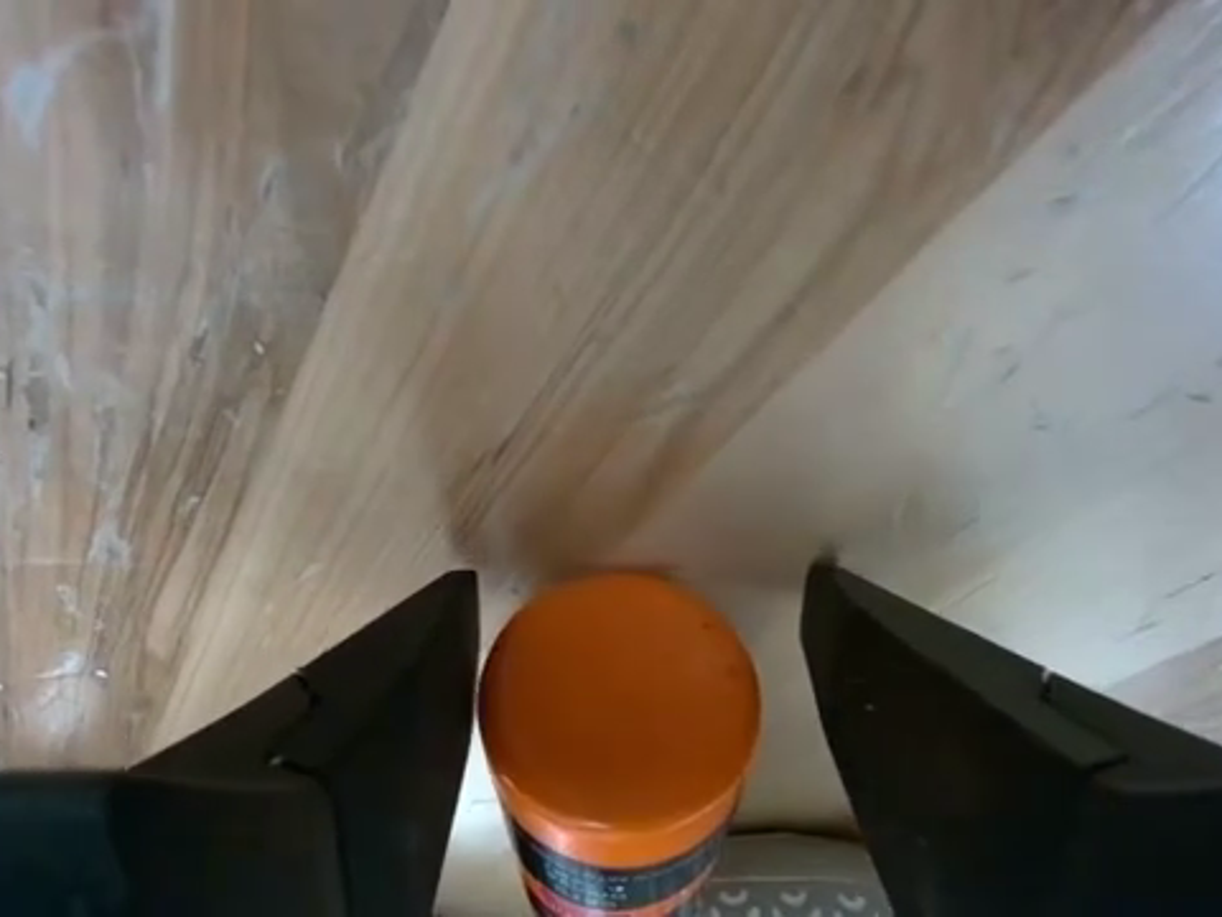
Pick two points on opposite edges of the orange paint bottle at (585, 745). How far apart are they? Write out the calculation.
Real size ≈ 3.0 cm
Edge pixels: (484, 745), (754, 745)
Size in the image = 754 − 484 = 270 px
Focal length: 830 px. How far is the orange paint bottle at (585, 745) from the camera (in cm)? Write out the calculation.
Depth = focal length × real size ÷ size in the image = 830 × 3.0 ÷ 270 = 9.2 cm
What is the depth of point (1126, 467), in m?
0.09
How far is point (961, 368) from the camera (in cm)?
8.0
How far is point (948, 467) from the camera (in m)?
0.09
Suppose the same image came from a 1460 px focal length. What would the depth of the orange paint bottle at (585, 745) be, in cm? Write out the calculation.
Depth = focal length × real size ÷ size in the image = 1460 × 3.0 ÷ 270 = 16.2 cm
